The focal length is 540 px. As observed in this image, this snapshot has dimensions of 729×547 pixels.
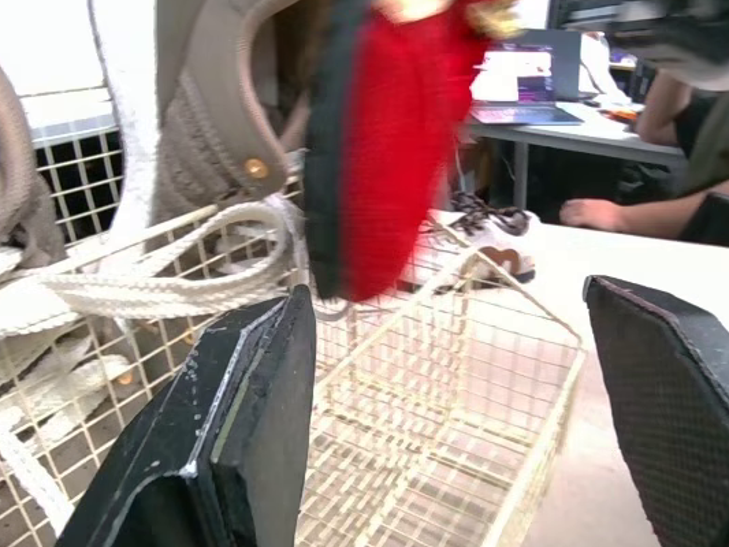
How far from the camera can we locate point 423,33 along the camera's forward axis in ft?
0.374

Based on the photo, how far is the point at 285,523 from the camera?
0.073 meters

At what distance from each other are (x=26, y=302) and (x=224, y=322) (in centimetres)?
9.7

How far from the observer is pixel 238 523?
6.2 centimetres

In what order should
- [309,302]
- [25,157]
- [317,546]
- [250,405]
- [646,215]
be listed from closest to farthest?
[250,405], [309,302], [25,157], [317,546], [646,215]

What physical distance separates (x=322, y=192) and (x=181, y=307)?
6.0cm

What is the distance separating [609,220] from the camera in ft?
3.032

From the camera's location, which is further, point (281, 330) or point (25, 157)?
point (25, 157)

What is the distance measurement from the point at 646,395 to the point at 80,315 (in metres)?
0.144

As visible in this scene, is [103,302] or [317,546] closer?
[103,302]

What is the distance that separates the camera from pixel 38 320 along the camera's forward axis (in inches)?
5.84

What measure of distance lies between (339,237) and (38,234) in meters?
0.092

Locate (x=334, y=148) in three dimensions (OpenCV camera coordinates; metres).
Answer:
(-0.006, -0.027, 0.115)

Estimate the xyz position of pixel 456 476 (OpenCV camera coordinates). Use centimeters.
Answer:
(5.6, 12.3, 32.6)

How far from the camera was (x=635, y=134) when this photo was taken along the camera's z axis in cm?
128.0

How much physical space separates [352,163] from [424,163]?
0.66 inches

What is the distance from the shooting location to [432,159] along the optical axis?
0.121 metres

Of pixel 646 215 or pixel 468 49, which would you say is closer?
pixel 468 49

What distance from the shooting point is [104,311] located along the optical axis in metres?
0.151

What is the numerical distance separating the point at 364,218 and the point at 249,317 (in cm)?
4.9

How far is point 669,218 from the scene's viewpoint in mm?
850

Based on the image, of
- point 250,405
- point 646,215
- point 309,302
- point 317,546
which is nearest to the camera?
point 250,405

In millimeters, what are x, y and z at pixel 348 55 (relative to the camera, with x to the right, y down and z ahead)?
(-3, -45, 112)
